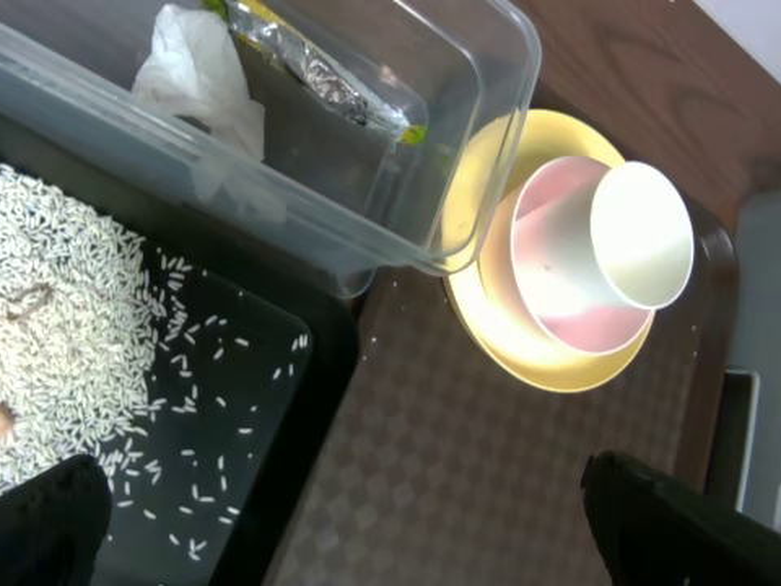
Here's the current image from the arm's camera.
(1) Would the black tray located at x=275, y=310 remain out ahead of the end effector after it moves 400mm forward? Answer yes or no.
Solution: No.
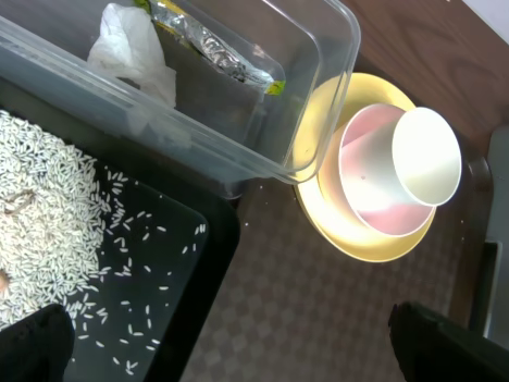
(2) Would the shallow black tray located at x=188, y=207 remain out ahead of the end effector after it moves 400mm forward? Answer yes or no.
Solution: No.
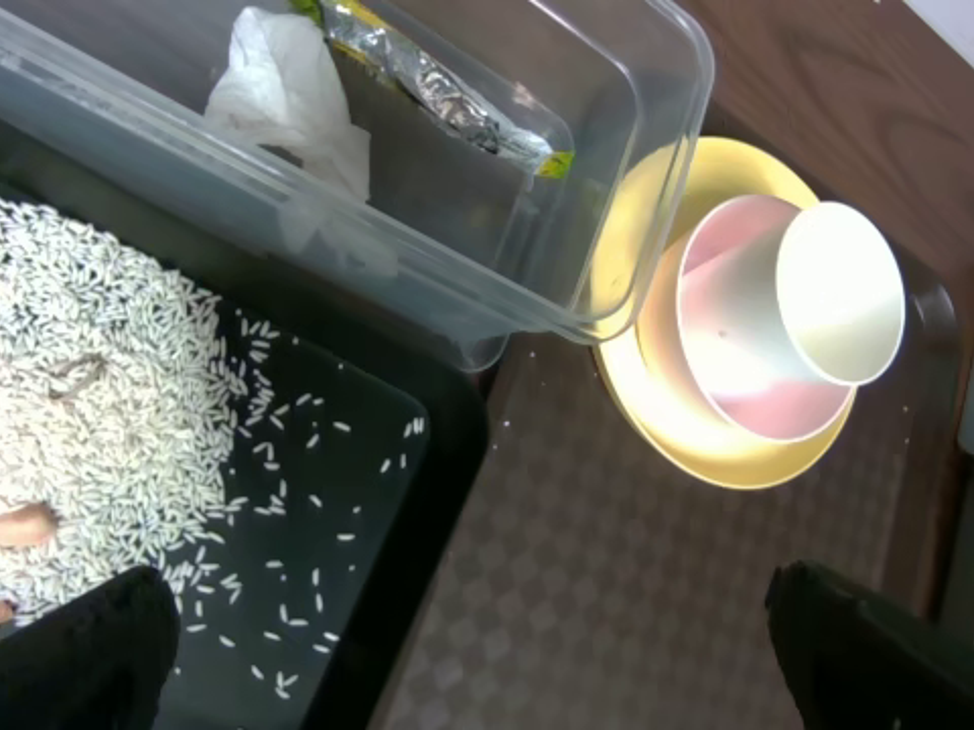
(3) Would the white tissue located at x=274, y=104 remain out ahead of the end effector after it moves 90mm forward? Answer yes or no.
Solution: Yes.
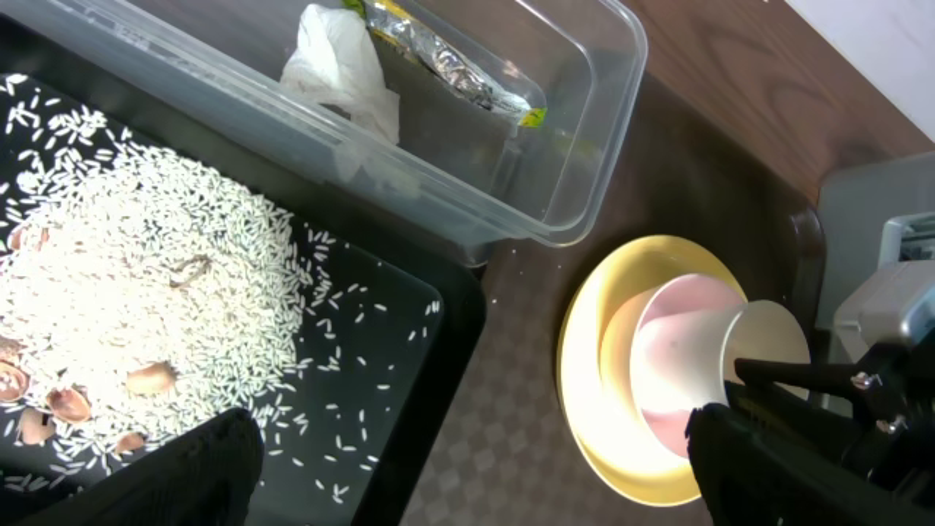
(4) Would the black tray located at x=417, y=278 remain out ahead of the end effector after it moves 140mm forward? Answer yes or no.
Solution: Yes.
